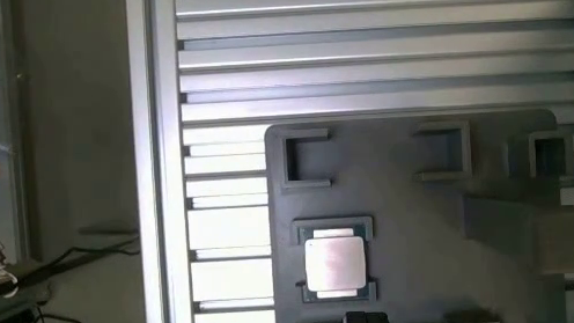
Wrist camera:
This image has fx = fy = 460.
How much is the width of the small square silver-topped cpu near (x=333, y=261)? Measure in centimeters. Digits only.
4.1
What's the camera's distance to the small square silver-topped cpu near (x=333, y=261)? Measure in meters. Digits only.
0.318
